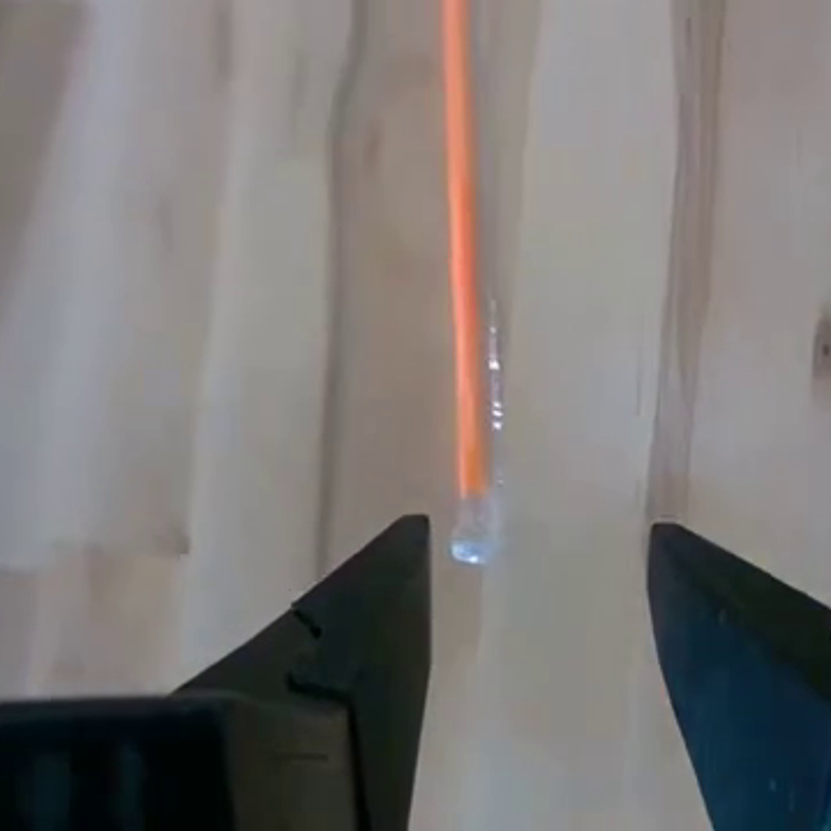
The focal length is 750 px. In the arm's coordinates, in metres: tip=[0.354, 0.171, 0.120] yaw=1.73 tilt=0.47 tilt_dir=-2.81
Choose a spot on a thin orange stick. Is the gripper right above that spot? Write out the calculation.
Thin orange stick: pixel (472, 448)
Spot straight below the gripper: (551, 532)
Offset right in the picture ≈ -0.023 m
Offset up in the picture ≈ 0.024 m
Picture right, in the arm's axes = (cos(yaw), sin(yaw)) = (cos(1.73), sin(1.73)) = (-0.159, 0.987)
Picture up, in the arm's axes = (-sin(yaw), cos(yaw)) = (-0.987, -0.159)
Move = offset right * picture right + offset up * picture up = -0.023 * (-0.159, 0.987) + 0.024 * (-0.987, -0.159) = (-0.020, -0.027) m
Target = tip + move = (0.354, 0.171) + (-0.020, -0.027) = (0.334, 0.144) m
Distance to move = sqrt((-0.020)^2 + (-0.027)^2) = 0.034 m
Lined up (within 0.02 m)? 0.034 >= 0.02, so no
